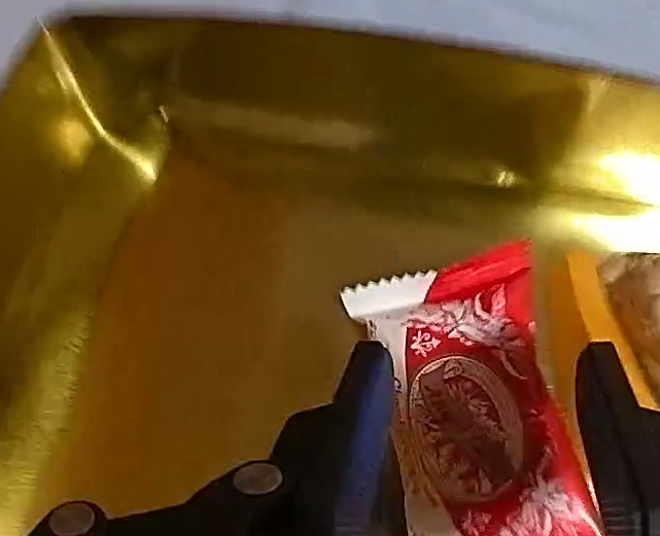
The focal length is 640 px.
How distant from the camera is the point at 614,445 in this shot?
0.09 meters

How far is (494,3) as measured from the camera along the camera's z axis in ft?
0.70

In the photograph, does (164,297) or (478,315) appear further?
(164,297)

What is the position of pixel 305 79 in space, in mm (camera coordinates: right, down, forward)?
(-8, -52, 172)

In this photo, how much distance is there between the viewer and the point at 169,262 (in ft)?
0.59

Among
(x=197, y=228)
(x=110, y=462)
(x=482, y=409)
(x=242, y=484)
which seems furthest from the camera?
(x=197, y=228)

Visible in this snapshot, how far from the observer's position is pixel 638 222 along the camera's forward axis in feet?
0.57

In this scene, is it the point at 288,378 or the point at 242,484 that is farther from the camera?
the point at 288,378

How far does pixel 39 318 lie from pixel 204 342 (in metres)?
0.05

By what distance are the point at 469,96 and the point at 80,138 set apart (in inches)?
4.80

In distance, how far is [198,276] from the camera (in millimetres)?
178

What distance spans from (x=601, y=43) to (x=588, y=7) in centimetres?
1.9

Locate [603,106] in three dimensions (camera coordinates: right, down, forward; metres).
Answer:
(0.069, -0.041, 0.148)

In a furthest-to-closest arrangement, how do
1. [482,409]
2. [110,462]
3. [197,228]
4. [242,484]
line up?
[197,228], [110,462], [482,409], [242,484]

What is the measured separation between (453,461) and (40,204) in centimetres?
13.8

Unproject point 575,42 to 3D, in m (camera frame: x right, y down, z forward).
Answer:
(0.086, -0.080, 0.205)

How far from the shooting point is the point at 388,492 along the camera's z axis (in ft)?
0.49

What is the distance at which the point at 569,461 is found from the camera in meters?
0.13

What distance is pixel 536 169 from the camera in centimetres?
17.7

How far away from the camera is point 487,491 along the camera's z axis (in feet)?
0.43

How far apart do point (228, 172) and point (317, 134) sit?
0.03m

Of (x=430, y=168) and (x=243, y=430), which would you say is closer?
(x=243, y=430)

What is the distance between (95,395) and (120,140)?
8.1 centimetres
